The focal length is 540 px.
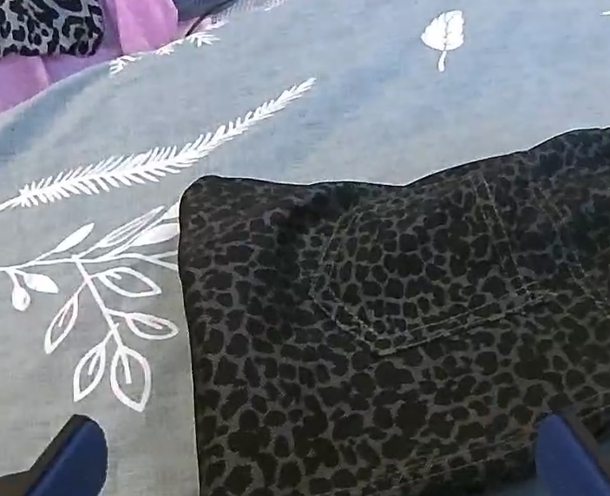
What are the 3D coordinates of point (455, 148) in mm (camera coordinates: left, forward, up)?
(-111, 379, 74)

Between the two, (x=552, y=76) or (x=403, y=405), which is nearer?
(x=403, y=405)

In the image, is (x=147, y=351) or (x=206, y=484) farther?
(x=147, y=351)

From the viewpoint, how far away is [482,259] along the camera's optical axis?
10.21 inches

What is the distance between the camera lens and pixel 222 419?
207mm

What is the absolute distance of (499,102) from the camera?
16.13 inches

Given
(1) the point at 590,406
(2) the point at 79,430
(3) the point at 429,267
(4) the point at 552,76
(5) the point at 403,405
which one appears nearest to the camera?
(2) the point at 79,430

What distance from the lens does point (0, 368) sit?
0.984 ft

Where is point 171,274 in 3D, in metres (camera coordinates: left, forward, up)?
(0.088, 0.343, -0.017)

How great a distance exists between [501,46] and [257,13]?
25.9cm

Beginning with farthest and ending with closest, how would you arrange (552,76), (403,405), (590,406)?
(552,76), (403,405), (590,406)

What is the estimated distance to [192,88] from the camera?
18.73 inches

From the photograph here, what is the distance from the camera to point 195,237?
291 millimetres

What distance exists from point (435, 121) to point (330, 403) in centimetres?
26.5

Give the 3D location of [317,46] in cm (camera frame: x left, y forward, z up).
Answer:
(-1.1, 48.9, 19.5)

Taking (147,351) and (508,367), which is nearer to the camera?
(508,367)

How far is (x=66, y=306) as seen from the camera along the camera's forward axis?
330mm

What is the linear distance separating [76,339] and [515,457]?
260mm

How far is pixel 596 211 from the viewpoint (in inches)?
9.91

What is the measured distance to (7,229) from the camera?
1.295ft

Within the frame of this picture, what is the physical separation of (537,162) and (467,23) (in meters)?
0.276

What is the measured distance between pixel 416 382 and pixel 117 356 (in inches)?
6.98

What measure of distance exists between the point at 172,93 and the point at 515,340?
37.8 cm
